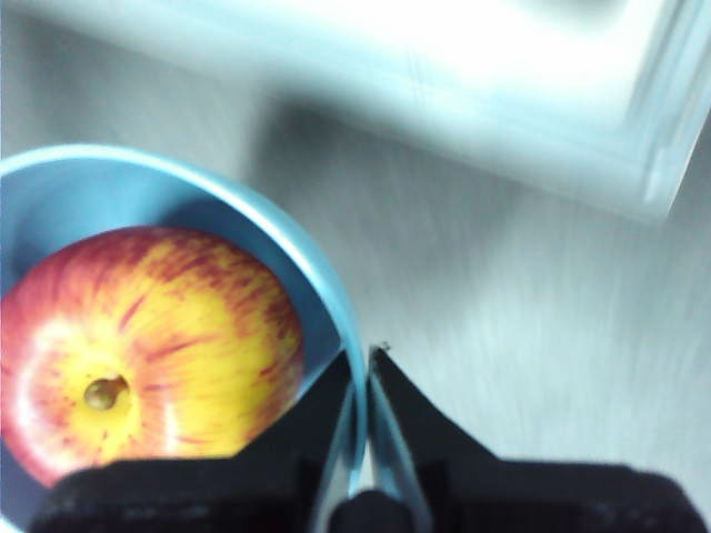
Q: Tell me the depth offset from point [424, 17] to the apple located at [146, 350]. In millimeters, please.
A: -81 mm.
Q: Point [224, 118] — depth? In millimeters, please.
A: 223 mm.
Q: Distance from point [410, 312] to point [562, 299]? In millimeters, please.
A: 63 mm.
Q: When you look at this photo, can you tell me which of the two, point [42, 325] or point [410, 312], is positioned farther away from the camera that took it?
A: Point [410, 312].
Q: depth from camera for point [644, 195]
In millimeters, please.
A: 193 mm.
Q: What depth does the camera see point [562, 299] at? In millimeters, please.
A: 205 mm.
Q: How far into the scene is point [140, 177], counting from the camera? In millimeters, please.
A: 141 mm.
